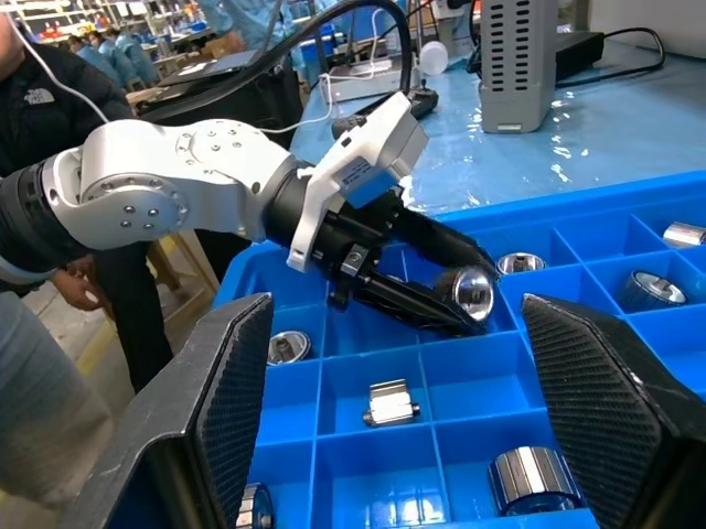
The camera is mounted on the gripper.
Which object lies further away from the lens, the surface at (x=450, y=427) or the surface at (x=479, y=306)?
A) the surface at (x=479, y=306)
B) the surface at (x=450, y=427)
A
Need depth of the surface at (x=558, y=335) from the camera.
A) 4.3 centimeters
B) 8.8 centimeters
B
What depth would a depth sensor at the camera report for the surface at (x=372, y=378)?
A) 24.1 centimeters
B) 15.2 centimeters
A
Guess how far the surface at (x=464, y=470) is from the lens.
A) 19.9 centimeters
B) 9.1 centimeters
A
